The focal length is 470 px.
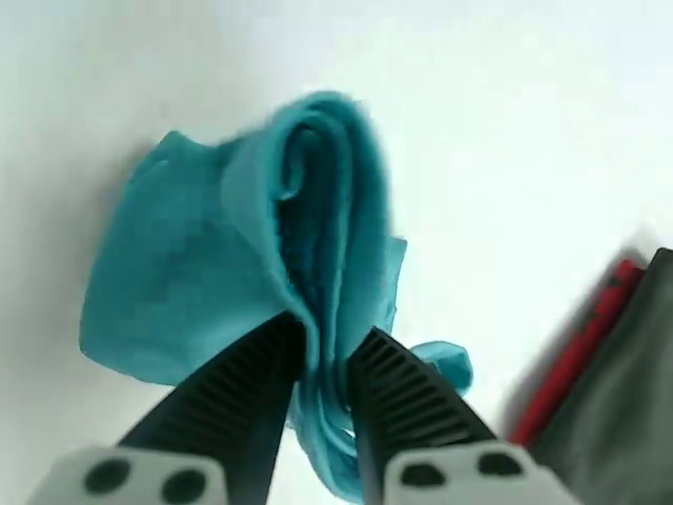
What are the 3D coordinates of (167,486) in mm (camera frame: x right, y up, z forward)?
(-27, -35, 71)

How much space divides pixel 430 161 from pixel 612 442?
17.4 centimetres

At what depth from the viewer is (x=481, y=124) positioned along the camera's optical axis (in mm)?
262

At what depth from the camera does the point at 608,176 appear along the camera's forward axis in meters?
0.27

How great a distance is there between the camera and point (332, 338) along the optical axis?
121 mm

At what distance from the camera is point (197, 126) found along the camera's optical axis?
0.808 feet

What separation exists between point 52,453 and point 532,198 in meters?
0.29

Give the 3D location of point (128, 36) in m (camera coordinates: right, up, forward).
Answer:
(-0.110, 0.109, 0.239)

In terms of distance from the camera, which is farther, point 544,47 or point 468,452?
point 544,47

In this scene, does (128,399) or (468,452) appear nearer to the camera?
(468,452)

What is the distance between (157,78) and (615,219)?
0.26 metres

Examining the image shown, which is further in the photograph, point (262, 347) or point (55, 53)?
point (55, 53)

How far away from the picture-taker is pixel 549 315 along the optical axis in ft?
0.90

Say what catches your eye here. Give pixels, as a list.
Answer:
- teal shirt [179,274]

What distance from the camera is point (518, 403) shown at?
0.904ft

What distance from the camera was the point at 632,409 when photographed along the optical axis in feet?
0.80

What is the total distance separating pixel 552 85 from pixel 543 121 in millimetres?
20

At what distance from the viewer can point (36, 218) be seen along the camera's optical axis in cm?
24.2
